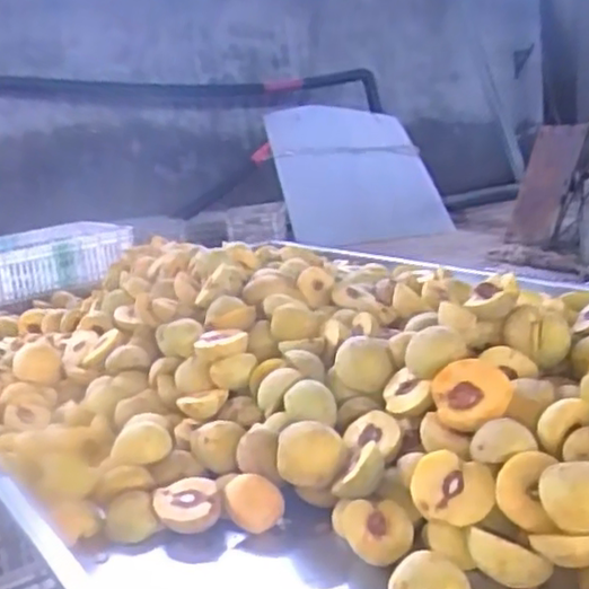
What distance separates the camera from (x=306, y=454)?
78.0 cm

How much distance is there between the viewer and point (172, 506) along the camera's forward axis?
2.548 ft

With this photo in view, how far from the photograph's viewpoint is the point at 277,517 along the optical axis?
0.763 m

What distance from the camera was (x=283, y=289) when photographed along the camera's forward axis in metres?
1.100

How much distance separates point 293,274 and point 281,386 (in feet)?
1.074

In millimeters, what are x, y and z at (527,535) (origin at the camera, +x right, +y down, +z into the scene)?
(199, 207, 653)

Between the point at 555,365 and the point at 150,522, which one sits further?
the point at 555,365

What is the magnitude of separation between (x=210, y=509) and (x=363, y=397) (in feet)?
0.716

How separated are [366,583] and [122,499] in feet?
0.914

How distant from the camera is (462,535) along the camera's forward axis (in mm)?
685

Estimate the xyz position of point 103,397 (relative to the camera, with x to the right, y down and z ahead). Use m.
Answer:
(-0.270, 0.146, 1.046)

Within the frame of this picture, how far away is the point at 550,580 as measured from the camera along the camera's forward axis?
0.657m

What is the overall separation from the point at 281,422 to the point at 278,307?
220 mm

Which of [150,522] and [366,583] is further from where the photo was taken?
[150,522]

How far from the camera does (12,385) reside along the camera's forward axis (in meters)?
1.093

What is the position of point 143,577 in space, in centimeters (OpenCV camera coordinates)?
(-14.5, 27.2, 71.4)

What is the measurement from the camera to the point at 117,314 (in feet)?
3.943

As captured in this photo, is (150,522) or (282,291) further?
(282,291)

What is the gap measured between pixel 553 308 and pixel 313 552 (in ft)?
1.349

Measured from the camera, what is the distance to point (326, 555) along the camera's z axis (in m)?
0.724

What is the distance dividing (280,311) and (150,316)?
239 millimetres

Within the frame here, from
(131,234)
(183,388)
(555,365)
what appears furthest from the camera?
(131,234)

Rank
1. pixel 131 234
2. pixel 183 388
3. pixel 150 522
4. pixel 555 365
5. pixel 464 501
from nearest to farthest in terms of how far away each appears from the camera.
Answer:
pixel 464 501 → pixel 150 522 → pixel 555 365 → pixel 183 388 → pixel 131 234
